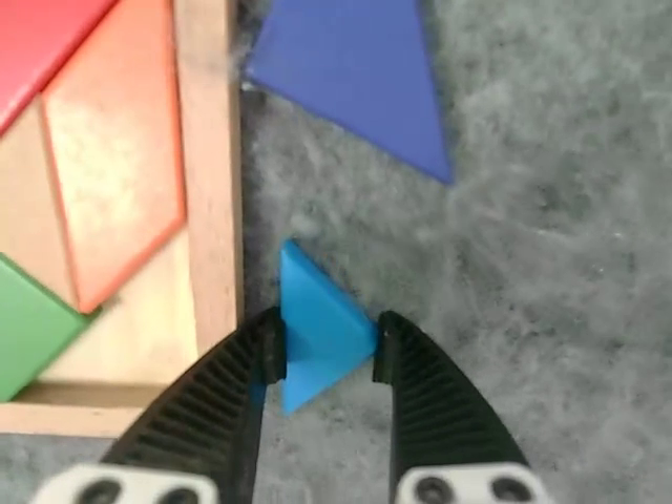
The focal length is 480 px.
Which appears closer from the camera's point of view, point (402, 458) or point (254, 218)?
point (402, 458)

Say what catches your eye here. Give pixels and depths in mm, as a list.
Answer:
- orange parallelogram (110, 158): 105 mm
- tray (208, 158): 103 mm
- larger dark blue triangle (352, 74): 101 mm
- small light blue triangle (316, 316): 121 mm

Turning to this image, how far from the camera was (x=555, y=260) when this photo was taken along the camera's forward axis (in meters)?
0.121

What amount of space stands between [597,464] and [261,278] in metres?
0.119

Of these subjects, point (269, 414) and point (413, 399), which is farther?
point (269, 414)

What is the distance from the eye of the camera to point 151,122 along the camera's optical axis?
102 mm

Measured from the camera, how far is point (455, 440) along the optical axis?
0.280 ft

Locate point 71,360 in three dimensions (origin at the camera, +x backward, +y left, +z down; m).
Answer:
(-0.131, 0.071, 0.031)

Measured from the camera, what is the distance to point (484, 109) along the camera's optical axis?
0.106 metres

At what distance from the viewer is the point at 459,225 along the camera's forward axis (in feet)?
0.383

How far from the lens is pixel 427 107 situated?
0.340 feet

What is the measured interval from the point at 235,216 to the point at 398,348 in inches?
1.91

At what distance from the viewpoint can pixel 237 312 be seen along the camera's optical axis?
0.390 feet

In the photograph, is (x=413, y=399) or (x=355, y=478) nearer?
(x=413, y=399)

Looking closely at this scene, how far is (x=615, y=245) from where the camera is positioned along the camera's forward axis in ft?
0.391

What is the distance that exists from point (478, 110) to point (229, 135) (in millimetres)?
55

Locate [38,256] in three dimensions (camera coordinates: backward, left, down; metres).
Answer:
(-0.116, 0.071, 0.002)

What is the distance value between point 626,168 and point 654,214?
1.5 centimetres
